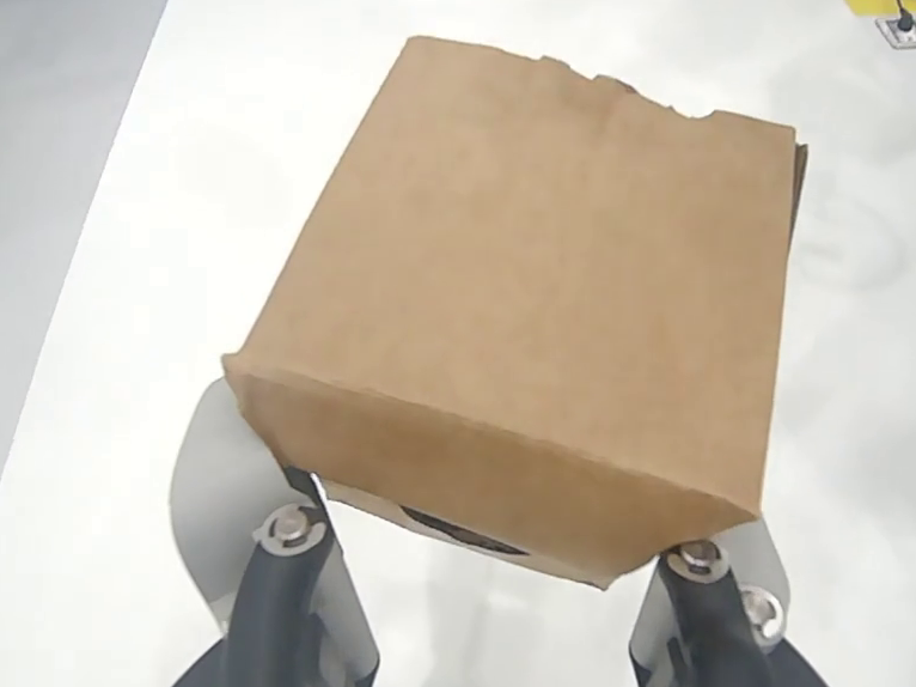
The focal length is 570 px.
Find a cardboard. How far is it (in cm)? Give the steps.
Location: (518, 328)
Edges: (296, 243), (774, 379)
Span in pixels = √((774 − 296)² + (379 − 243)²) = 497 px
Physical span ≈ 7.7 cm
Depth = focal length × physical span ÷ span in pixels = 570 × 7.7 ÷ 497 = 8.8 cm
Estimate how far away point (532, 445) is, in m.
0.078
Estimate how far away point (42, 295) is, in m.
1.201
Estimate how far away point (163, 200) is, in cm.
38.9
